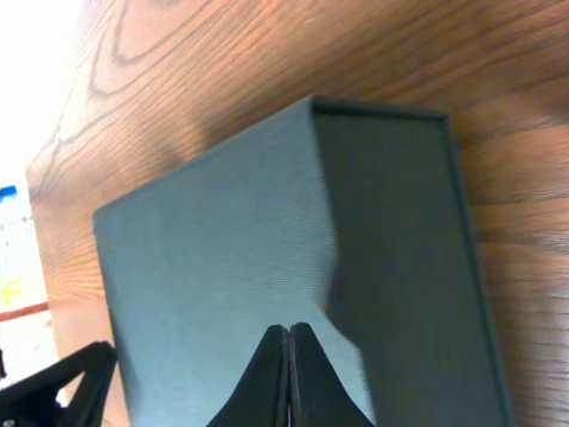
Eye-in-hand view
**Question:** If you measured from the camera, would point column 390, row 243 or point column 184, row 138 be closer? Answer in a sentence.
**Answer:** From the camera's viewpoint, the closer of point column 390, row 243 and point column 184, row 138 is point column 390, row 243.

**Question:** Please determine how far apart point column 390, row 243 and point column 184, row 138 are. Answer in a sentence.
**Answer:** Going straight from point column 390, row 243 to point column 184, row 138 covers 23.2 centimeters.

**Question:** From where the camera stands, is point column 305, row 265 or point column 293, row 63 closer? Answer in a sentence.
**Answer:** When point column 305, row 265 and point column 293, row 63 are compared by distance to the camera, the closer is point column 305, row 265.

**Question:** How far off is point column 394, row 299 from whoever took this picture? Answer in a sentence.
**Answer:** The depth of point column 394, row 299 is 11.7 centimeters.

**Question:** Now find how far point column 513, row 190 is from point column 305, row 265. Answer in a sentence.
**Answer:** Going straight from point column 305, row 265 to point column 513, row 190 covers 8.6 centimeters.

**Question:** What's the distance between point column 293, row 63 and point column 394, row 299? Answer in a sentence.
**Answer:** Going straight from point column 293, row 63 to point column 394, row 299 covers 14.8 centimeters.

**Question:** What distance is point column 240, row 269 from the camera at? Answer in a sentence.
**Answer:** Along the camera's viewing axis, point column 240, row 269 is 13.8 centimeters out.

